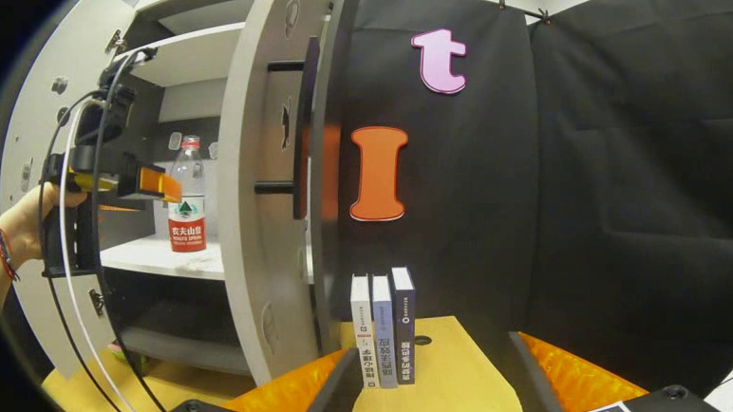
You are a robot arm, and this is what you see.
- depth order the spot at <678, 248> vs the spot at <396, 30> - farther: the spot at <396, 30>
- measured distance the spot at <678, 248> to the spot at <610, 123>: 434 mm
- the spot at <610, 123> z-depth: 606 mm
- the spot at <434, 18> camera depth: 824 mm
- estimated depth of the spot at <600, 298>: 619 mm
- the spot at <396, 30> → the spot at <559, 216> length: 851 mm
